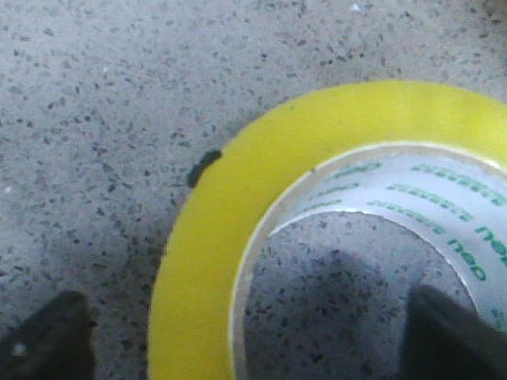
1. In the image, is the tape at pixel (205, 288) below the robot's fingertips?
no
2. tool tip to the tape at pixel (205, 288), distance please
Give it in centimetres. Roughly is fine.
2
